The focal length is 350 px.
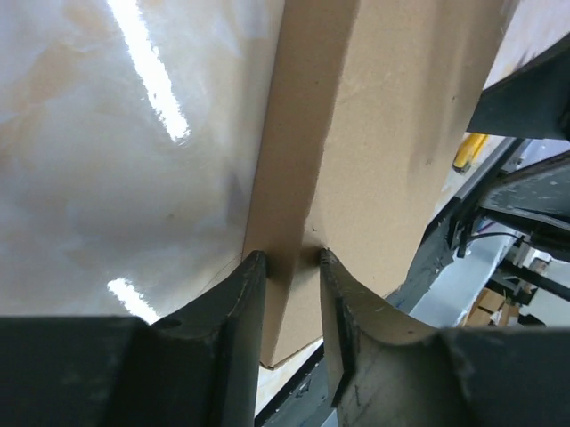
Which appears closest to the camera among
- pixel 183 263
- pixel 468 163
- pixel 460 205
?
pixel 183 263

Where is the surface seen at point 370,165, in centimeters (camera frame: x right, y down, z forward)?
(3.2, -1.9, 14.0)

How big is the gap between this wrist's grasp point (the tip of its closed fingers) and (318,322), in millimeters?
44

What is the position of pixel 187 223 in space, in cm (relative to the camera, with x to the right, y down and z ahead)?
(-3.8, 0.4, 13.1)

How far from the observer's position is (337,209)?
0.449 feet

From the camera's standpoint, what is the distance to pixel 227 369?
6.4 cm

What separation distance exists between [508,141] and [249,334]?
486mm

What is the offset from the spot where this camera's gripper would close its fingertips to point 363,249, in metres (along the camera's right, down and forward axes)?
(0.036, -0.002, 0.022)

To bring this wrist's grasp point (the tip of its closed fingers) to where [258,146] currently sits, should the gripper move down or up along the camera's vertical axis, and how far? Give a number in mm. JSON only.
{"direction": "up", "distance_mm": 46}

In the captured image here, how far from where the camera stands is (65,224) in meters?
0.099

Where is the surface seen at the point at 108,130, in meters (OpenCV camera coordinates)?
(-0.051, -0.023, 0.097)

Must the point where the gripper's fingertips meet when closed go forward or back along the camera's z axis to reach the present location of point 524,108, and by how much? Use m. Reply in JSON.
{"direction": "forward", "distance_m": 0.056}

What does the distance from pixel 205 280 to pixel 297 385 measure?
177 mm

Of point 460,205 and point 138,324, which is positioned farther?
point 460,205

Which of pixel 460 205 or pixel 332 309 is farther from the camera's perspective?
pixel 460 205

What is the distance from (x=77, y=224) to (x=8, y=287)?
0.078ft

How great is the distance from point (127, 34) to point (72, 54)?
0.015 m

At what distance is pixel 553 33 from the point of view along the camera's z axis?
0.389m

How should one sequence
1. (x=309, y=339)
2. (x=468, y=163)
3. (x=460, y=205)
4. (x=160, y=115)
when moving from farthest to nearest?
(x=460, y=205) → (x=468, y=163) → (x=309, y=339) → (x=160, y=115)

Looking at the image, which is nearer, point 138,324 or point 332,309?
point 138,324

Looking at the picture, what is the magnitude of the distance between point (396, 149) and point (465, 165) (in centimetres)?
20.7

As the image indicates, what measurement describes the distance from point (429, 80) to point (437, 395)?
0.462 ft

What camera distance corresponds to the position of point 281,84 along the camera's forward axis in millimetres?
123

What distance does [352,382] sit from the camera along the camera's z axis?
2.41 inches

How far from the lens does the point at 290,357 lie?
16.9 cm

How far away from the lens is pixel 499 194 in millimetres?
156

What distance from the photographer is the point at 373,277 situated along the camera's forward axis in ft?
0.658
